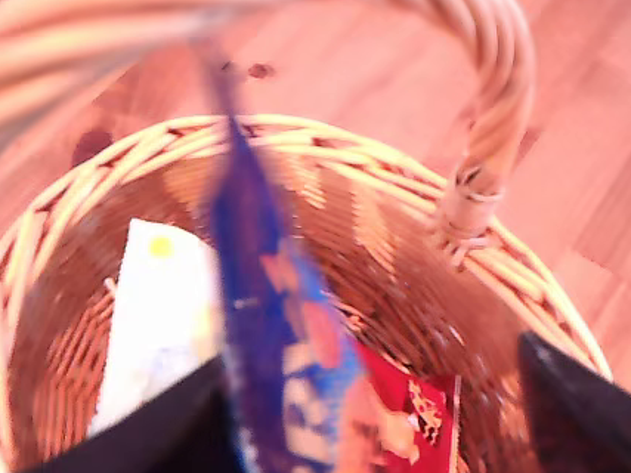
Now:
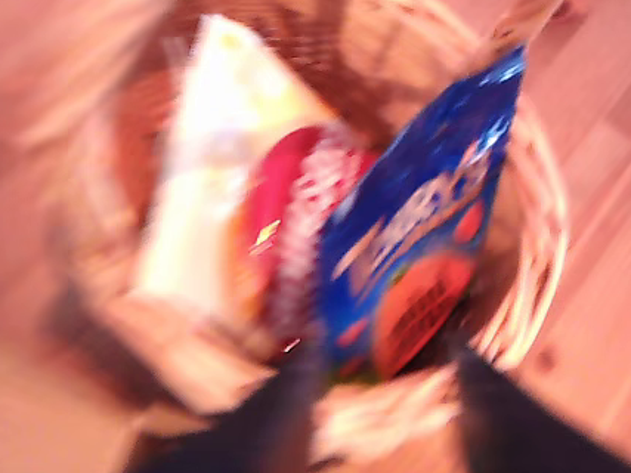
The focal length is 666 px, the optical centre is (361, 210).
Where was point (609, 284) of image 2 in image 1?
hidden
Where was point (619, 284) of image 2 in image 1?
hidden
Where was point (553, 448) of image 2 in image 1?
on the gripper
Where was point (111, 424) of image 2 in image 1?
out of view
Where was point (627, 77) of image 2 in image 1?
[596, 194]
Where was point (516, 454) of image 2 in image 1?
on the gripper
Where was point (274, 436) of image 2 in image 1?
on the gripper
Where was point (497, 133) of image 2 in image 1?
moved
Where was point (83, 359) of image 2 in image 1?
out of view
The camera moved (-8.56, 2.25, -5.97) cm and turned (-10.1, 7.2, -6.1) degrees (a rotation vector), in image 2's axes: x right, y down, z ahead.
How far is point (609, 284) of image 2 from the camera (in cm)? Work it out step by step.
In image 1: hidden, so can't triangulate
Depth by eye ≈ 38.4 cm
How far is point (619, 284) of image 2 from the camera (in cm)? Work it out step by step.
In image 1: hidden, so can't triangulate
Depth by eye ≈ 38.5 cm
